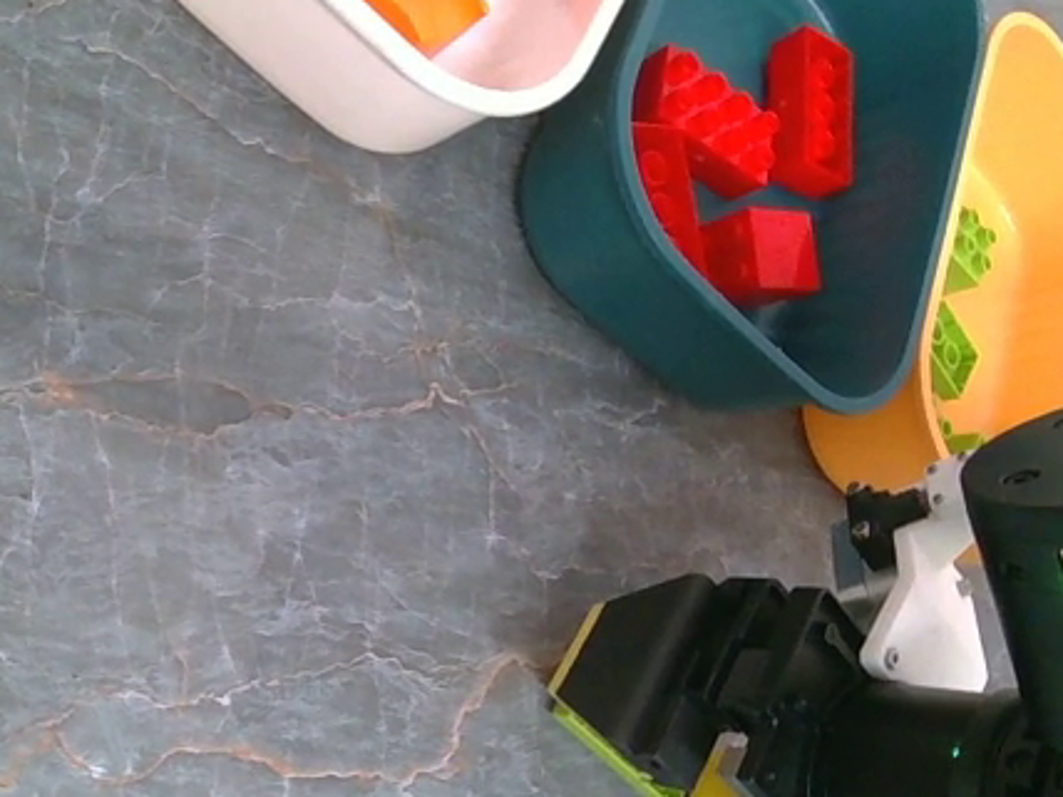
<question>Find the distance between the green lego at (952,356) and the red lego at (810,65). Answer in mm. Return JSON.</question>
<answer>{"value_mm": 159}</answer>
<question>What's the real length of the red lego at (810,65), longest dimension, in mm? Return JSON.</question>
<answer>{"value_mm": 71}</answer>
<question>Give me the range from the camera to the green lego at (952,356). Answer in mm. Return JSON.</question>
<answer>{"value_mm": 475}</answer>
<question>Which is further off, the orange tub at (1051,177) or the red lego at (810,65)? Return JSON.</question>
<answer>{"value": "orange tub"}</answer>
